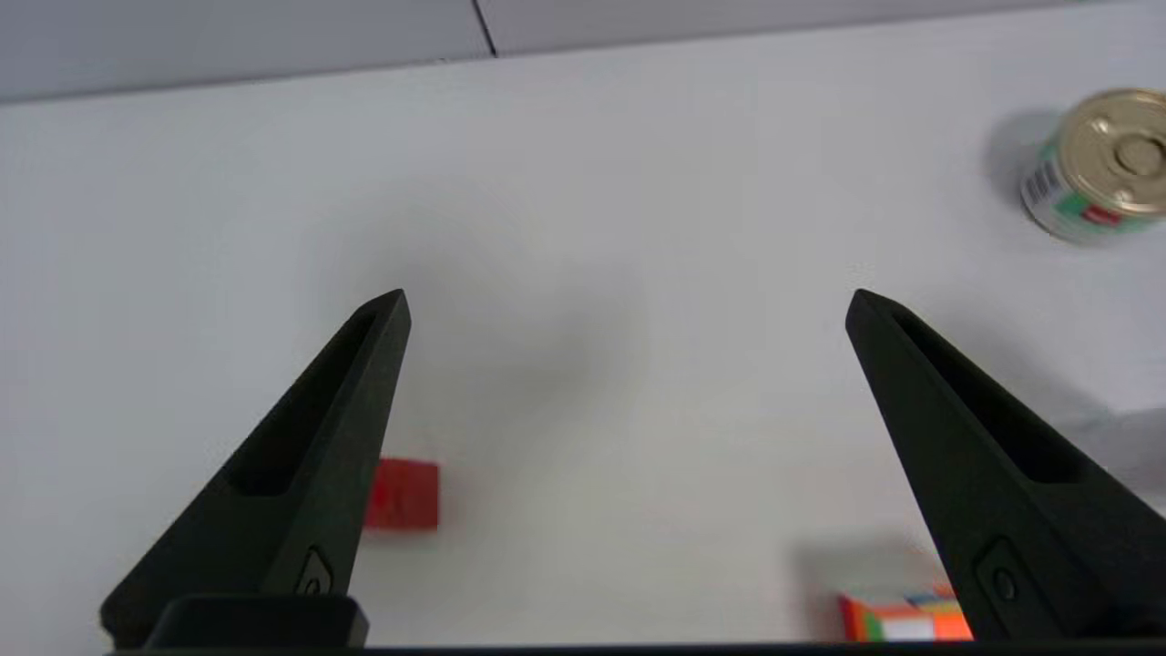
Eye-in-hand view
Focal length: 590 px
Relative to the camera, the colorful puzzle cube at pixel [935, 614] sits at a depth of 212mm.
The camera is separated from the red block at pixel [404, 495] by 258mm.
